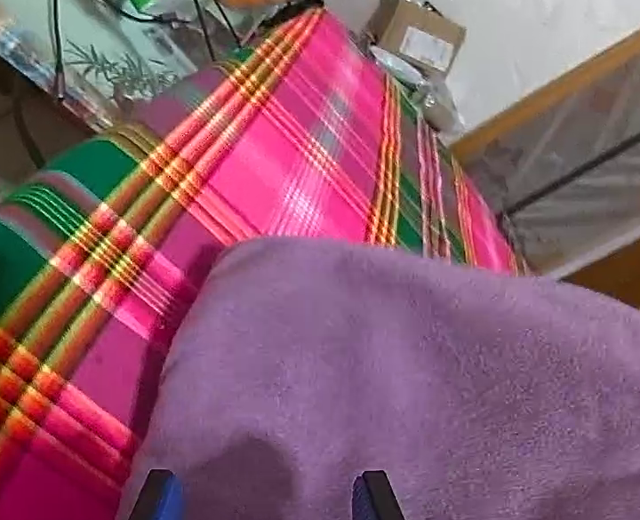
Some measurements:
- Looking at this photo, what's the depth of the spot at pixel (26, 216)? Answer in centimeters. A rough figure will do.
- roughly 18 cm
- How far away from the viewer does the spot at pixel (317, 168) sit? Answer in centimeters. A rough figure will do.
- roughly 38 cm
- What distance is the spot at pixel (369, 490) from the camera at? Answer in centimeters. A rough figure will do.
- roughly 10 cm
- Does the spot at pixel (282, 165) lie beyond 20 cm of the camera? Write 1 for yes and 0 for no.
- 1
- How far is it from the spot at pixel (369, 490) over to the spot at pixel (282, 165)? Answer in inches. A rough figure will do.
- roughly 10 in
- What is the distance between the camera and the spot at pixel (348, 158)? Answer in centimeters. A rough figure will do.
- roughly 43 cm
